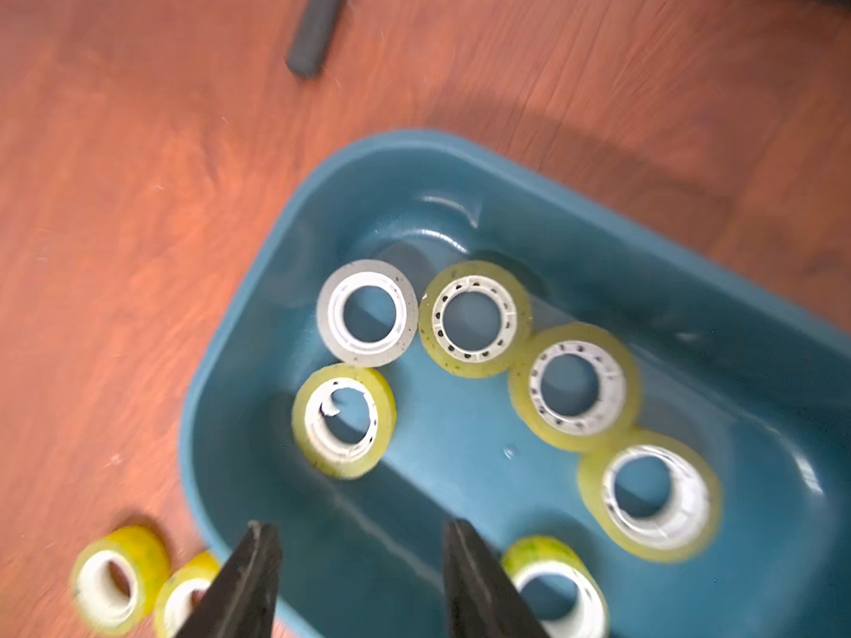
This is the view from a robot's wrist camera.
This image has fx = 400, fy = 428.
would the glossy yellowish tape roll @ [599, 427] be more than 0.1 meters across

No.

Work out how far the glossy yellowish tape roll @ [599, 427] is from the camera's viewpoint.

16.2 centimeters.

